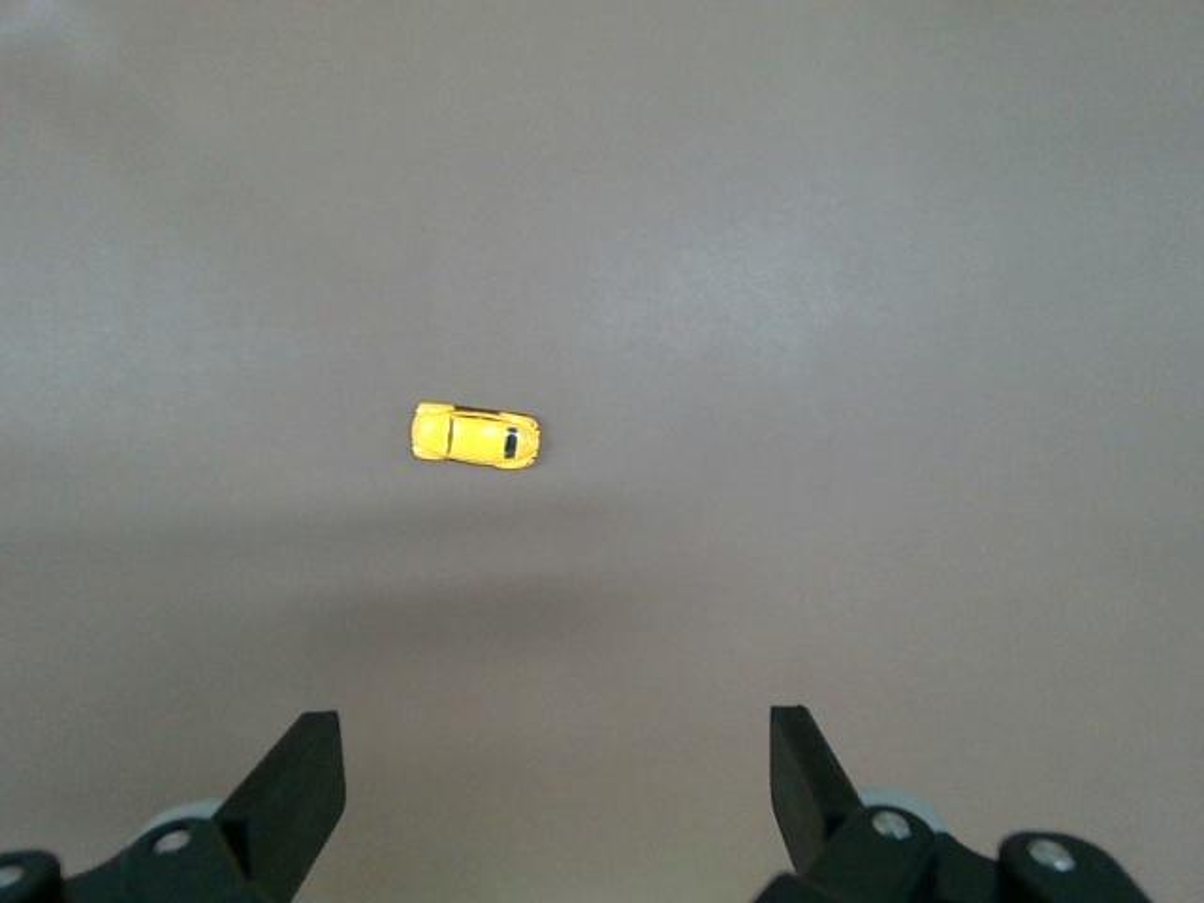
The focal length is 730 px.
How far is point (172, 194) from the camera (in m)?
0.606
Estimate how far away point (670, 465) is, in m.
0.616
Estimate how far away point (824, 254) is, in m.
0.593
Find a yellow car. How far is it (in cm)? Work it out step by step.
Location: (448, 431)
Opposite edges: (412, 429), (539, 442)
Apparent size = √((539 - 412)² + (442 - 429)²) = 128 px
Actual size ≈ 10.2 cm
Depth = focal length · actual size / apparent size = 730 · 10.2 / 128 = 58.2 cm
